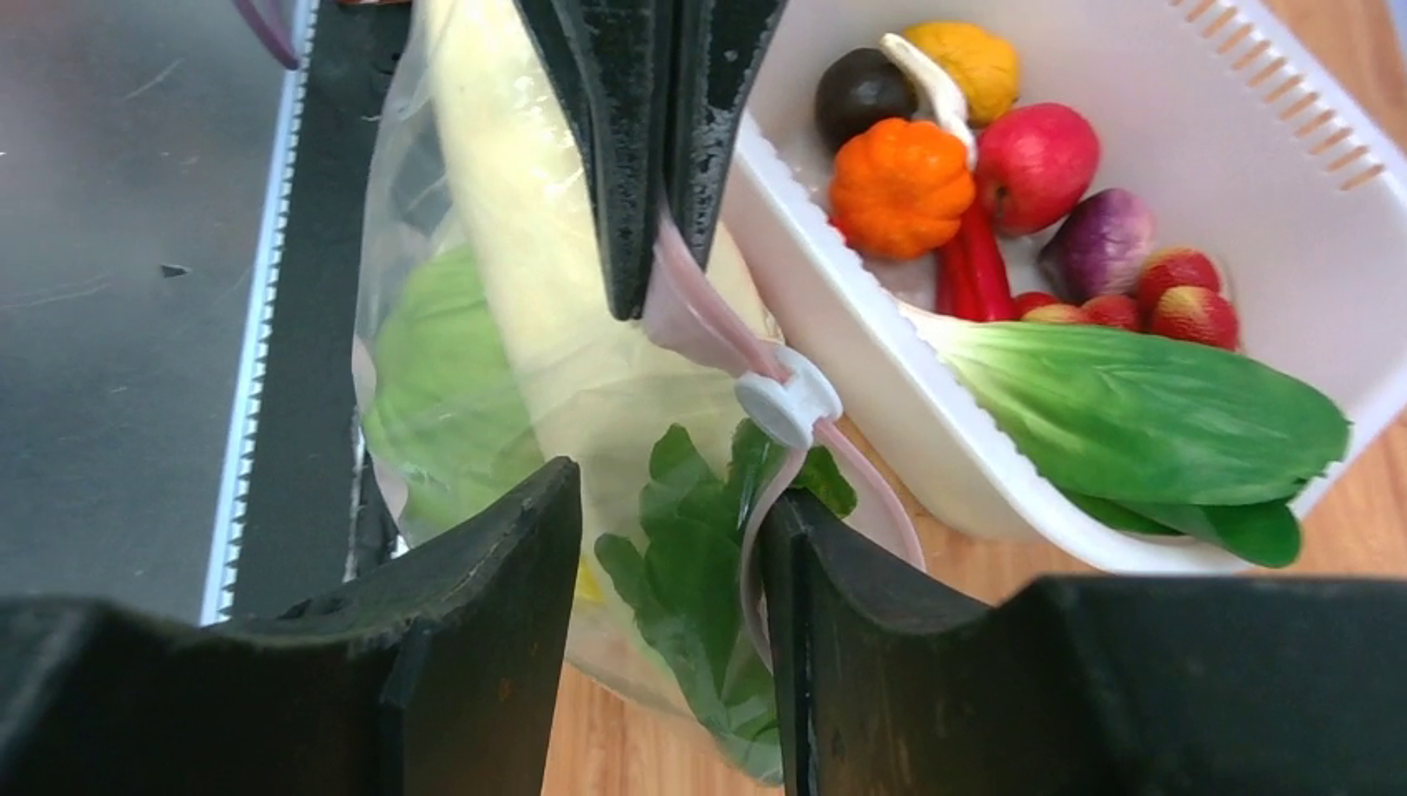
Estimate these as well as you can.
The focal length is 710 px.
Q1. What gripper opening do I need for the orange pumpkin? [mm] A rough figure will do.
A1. about 81mm

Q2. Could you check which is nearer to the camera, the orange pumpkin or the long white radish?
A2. the long white radish

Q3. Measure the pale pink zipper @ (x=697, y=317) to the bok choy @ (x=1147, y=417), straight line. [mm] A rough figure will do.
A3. about 253mm

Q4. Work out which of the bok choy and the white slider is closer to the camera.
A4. the white slider

